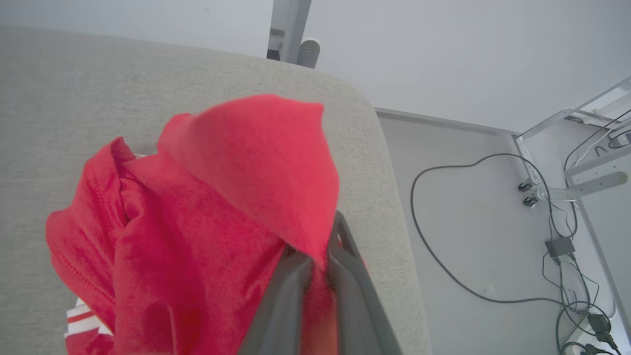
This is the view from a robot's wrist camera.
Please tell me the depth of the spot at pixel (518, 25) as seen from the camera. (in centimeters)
The range from the camera to the spot at pixel (518, 25) is 61.8 centimeters.
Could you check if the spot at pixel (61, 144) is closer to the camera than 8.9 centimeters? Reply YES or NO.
NO
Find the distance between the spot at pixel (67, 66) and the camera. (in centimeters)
In camera coordinates, the spot at pixel (67, 66) has a depth of 24.8 centimeters.
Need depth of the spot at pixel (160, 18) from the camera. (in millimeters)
From the viewpoint of this photo, the spot at pixel (160, 18) is 398 millimeters away.
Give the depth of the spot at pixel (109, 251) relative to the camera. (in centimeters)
In camera coordinates, the spot at pixel (109, 251) has a depth of 13.4 centimeters.
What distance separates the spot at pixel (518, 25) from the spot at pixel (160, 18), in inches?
The actual distance between the spot at pixel (518, 25) and the spot at pixel (160, 18) is close to 32.9 inches.
